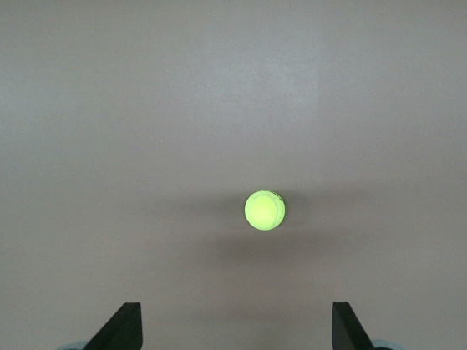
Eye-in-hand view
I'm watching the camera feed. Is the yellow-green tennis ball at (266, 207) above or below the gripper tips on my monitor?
above
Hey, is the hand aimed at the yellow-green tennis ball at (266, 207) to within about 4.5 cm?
yes
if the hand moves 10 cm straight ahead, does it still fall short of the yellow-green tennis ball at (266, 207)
yes
